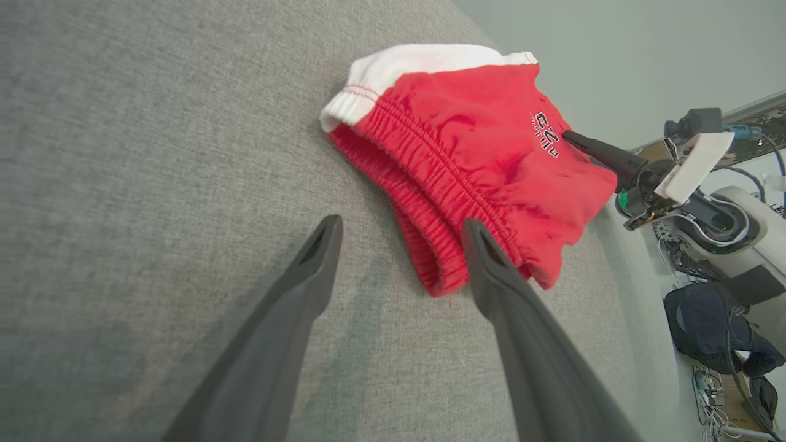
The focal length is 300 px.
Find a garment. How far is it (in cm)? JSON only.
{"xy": [440, 120], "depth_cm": 12.7}
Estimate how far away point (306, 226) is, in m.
0.108
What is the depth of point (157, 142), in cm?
8.5
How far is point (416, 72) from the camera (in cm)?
13.7
